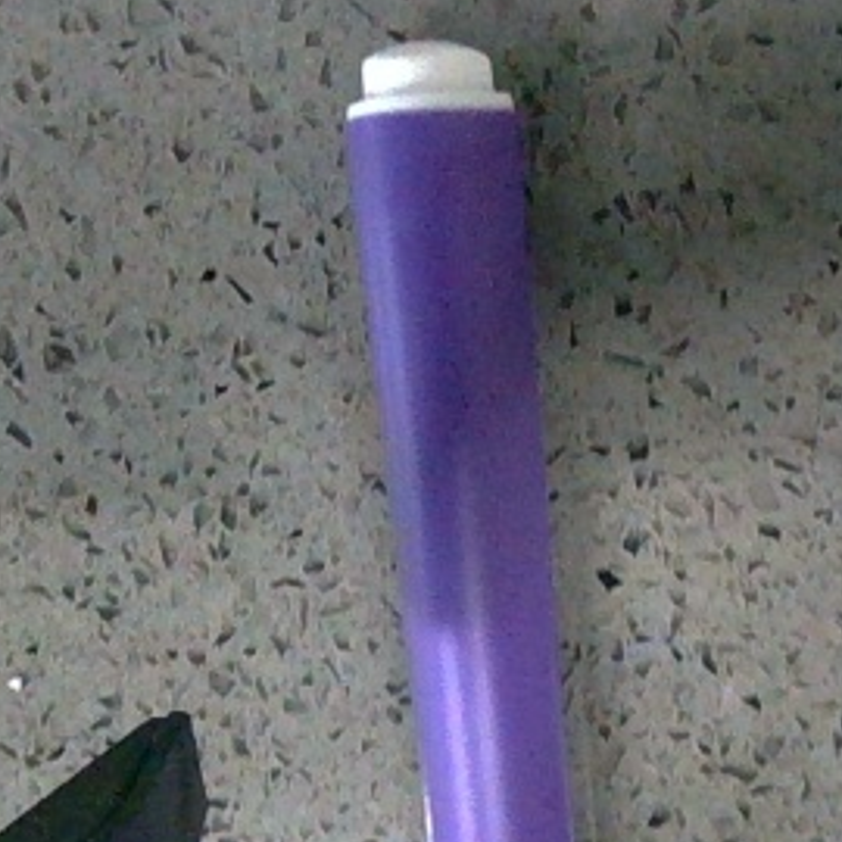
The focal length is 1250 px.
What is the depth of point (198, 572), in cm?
13.3
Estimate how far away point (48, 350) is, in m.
0.130
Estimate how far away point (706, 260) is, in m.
0.117
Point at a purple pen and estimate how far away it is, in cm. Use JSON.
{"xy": [431, 135], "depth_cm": 10.6}
